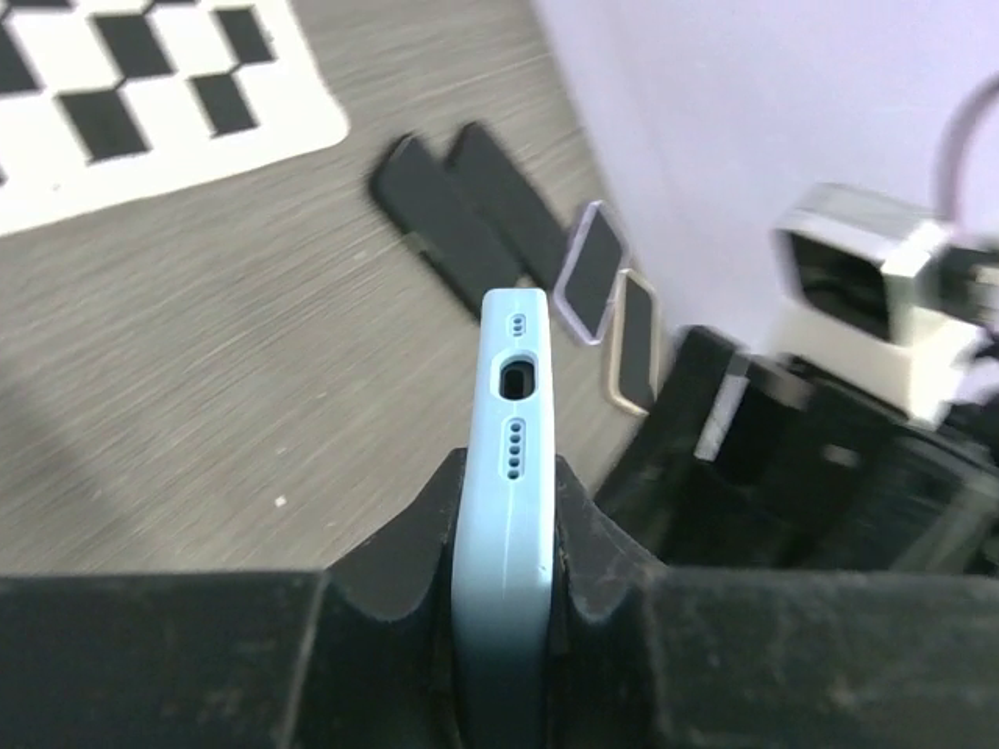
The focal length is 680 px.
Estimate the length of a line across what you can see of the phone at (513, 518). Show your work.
Actual span ≈ 1.3 cm
Opposite edges: (457, 515), (552, 521)
Span in the image = √((552 − 457)² + (521 − 515)²) = 95 px
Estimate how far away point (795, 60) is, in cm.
63.1
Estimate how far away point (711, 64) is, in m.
0.666
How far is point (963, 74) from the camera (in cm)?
57.7
